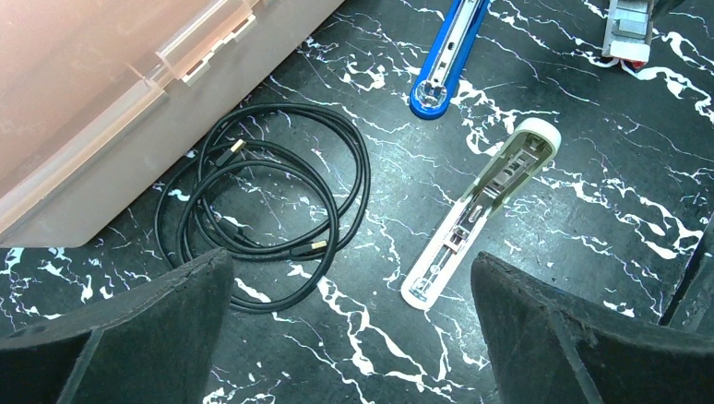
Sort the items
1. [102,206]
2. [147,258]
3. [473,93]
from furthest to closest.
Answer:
1. [473,93]
2. [147,258]
3. [102,206]

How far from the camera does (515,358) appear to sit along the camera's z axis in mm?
107

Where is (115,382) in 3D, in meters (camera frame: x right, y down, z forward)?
(-0.047, 0.035, 0.077)

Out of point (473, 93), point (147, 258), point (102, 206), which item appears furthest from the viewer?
point (473, 93)

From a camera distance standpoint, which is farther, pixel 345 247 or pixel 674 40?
pixel 674 40

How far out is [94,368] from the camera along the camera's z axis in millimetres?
70

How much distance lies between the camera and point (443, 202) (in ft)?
1.157

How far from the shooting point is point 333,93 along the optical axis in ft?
1.244

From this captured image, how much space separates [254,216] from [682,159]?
0.388 m

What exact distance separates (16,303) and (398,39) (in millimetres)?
422

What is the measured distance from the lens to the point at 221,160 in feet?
1.105

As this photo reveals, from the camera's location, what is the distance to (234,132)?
0.373 metres

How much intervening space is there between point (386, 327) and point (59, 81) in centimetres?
27.9

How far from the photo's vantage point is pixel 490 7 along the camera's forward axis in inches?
15.59

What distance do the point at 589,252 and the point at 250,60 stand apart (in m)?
0.329

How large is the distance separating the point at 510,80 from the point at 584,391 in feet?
1.158

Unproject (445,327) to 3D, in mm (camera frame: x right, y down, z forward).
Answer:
(73, 105, 329)

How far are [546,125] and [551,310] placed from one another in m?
0.189

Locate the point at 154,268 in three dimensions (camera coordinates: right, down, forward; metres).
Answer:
(-0.177, 0.059, 0.346)

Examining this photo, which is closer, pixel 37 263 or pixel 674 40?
pixel 37 263

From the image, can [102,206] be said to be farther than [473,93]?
No

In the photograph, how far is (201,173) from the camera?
350mm

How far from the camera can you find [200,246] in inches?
13.73
